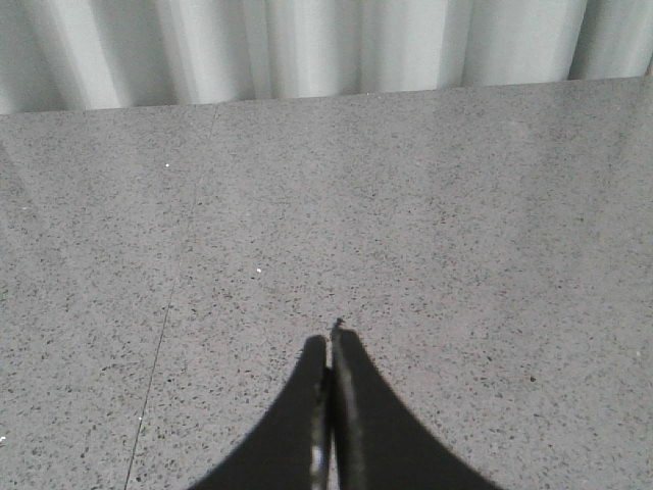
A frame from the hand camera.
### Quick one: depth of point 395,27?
I'd estimate 589 millimetres.

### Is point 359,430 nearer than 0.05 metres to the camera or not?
no

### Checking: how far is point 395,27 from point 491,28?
It comes to 120 millimetres.

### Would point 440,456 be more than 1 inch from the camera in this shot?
yes

